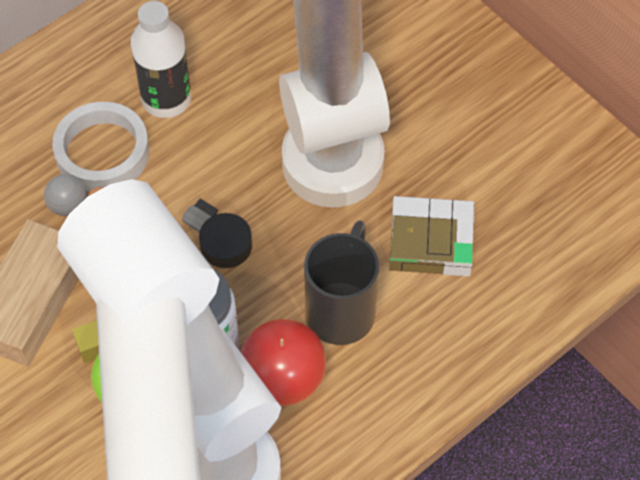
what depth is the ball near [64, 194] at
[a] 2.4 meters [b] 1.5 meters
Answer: b
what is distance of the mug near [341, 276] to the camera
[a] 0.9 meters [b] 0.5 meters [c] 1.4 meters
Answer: c
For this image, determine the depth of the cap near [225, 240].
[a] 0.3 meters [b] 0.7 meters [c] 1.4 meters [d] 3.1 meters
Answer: c
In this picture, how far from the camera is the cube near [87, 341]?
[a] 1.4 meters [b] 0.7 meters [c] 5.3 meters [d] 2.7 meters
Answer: a
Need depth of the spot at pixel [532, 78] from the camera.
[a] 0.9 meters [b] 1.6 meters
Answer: b
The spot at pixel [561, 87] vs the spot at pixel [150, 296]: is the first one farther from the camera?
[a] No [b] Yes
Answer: b
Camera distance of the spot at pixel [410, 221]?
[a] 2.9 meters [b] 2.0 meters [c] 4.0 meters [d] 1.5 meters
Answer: d
